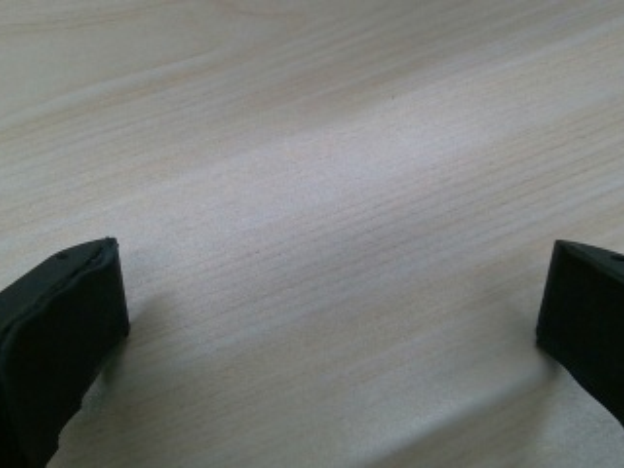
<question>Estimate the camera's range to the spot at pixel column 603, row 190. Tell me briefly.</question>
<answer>Looks like 11.8 cm.</answer>
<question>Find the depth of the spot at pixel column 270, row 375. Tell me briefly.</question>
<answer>Somewhere near 9.4 cm.</answer>
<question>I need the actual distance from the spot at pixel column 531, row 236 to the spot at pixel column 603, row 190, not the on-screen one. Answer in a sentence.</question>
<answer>It comes to 2.7 cm.</answer>
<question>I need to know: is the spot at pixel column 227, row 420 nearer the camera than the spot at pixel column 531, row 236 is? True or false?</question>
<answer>True.</answer>
